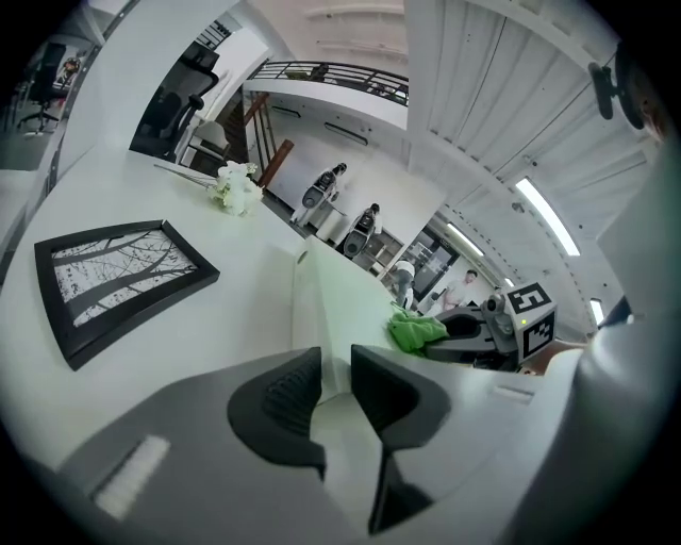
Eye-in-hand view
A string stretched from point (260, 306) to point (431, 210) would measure 3.85 m.
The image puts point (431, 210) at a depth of 3.07 m.
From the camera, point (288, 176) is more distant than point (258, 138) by 1.02 m.
